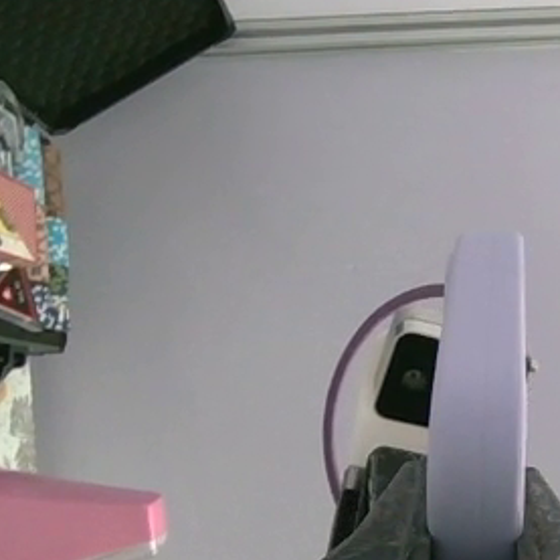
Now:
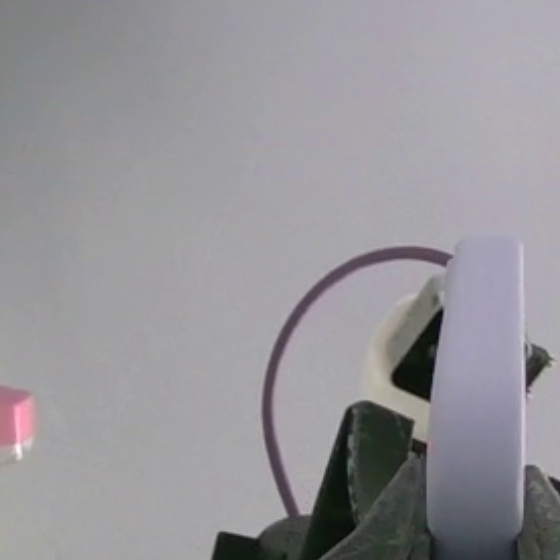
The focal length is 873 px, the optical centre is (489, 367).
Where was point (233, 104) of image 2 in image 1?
[328, 216]
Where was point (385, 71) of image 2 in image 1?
[463, 168]
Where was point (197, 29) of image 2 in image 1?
[291, 155]
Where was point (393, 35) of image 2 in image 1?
[467, 134]
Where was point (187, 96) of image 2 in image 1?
[287, 215]
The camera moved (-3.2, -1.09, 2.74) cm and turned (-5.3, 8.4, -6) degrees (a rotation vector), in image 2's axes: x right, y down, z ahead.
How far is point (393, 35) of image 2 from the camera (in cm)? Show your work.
In image 1: (467, 134)
Lens distortion: small
Corrected for the turn = (467, 134) rotated by (5.3, -8.4, 6) degrees = (365, 33)
Shift in x = 365 - 393 = -28 px
Pixels from centre = 365 - 489 = -124 px
Depth = (focal length × move right - pixels from centre × move ahead) / shift = (873 × (-3.2) - (-124) × 2.74) / (-28) = (-2793.6 - (-339.76)) / (-28) = -2453.84 / (-28) = 87.6 cm
